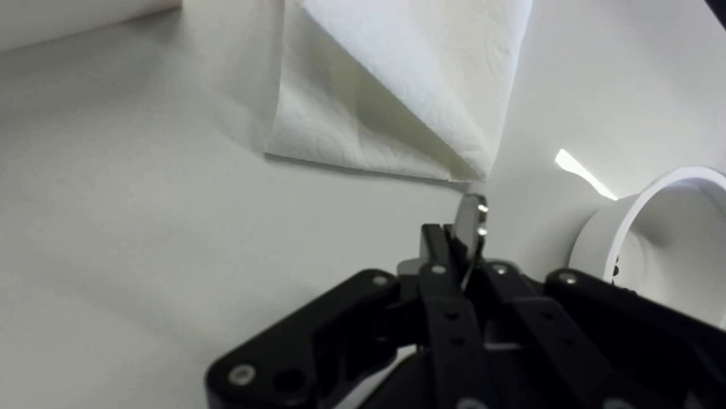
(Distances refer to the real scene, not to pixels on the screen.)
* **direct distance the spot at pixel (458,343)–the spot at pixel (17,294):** 19.0 cm
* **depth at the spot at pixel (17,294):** 17.7 cm
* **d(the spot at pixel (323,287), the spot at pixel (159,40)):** 14.5 cm
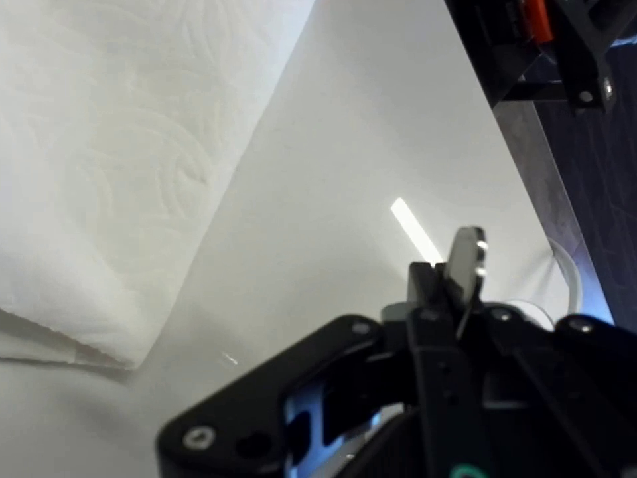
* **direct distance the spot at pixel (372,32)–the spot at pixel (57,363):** 20.1 cm
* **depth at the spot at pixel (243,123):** 19.4 cm
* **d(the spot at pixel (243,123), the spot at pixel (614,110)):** 259.5 cm
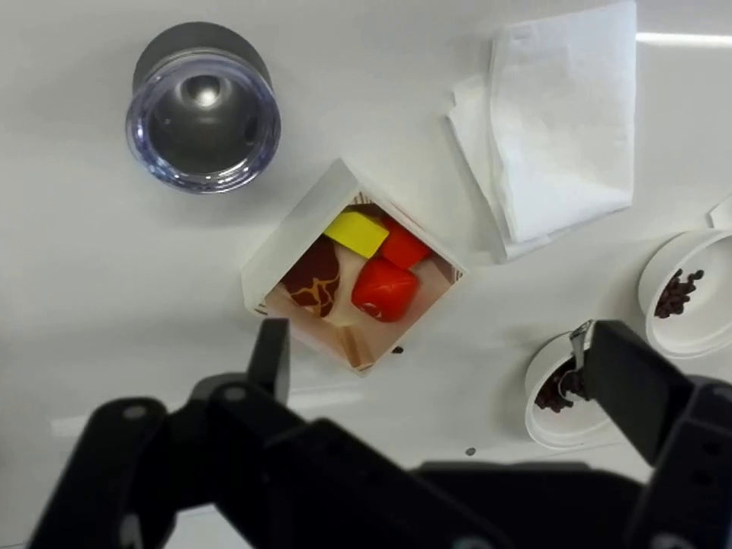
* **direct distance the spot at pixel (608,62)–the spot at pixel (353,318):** 30.3 cm
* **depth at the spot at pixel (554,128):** 47.8 cm
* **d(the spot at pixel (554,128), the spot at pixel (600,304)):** 22.5 cm
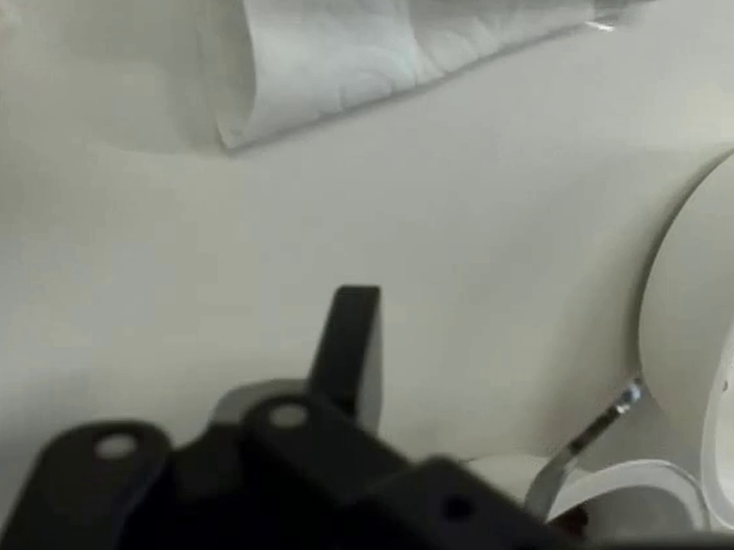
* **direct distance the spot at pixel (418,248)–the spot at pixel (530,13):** 6.7 cm
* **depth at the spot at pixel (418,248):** 25.5 cm
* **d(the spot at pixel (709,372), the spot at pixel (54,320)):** 17.8 cm
